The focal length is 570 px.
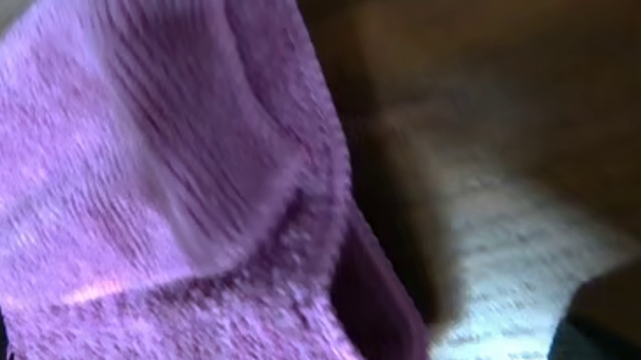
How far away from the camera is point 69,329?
0.15 m

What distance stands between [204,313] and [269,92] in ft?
0.16

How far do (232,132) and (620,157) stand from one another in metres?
0.06

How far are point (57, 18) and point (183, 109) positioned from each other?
3.5cm

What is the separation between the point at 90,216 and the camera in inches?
4.85

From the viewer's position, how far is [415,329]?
107mm

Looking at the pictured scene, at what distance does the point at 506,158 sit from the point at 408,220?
0.072 ft

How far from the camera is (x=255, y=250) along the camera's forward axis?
0.10 meters

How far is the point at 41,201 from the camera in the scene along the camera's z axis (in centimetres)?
13.3

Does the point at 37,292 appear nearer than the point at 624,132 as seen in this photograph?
No

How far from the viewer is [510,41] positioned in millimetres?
95

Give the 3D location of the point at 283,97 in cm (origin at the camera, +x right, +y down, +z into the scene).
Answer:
(-0.7, -1.5, 10.2)

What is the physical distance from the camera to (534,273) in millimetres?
102

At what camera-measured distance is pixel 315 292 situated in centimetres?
9.9

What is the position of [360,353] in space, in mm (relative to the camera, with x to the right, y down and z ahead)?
(7, 31, 105)

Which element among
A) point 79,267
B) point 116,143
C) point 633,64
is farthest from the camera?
point 79,267

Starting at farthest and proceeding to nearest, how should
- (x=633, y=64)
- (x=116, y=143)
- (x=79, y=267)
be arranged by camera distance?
(x=79, y=267) → (x=116, y=143) → (x=633, y=64)

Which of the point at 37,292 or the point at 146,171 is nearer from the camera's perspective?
the point at 146,171

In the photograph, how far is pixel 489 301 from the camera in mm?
107

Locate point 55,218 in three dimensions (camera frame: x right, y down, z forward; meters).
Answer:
(-0.063, 0.009, 0.132)

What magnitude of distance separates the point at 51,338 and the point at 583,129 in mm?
142

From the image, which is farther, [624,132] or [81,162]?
[81,162]
